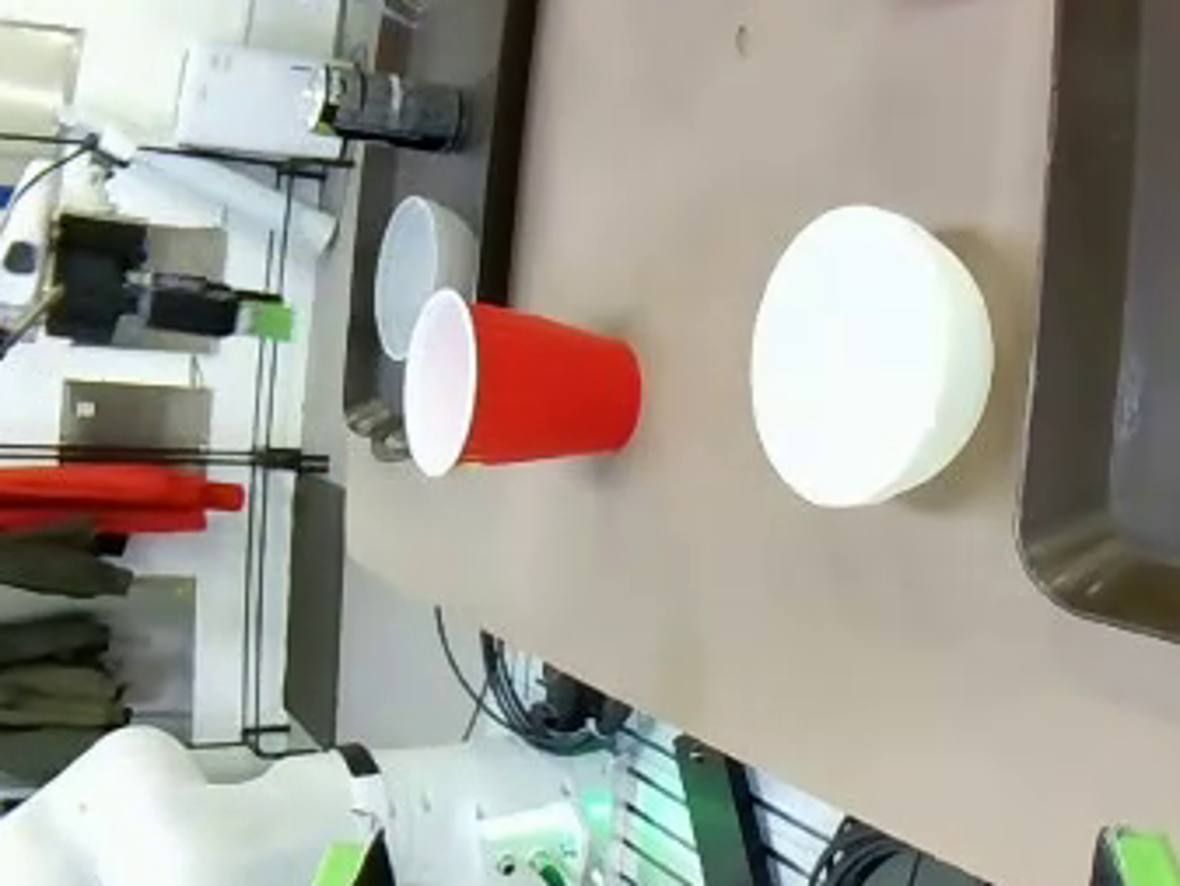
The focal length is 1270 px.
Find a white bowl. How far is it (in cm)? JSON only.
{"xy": [870, 351], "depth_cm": 45.5}
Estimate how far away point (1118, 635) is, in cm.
41.5
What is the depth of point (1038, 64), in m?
0.443
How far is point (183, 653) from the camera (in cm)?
379.8
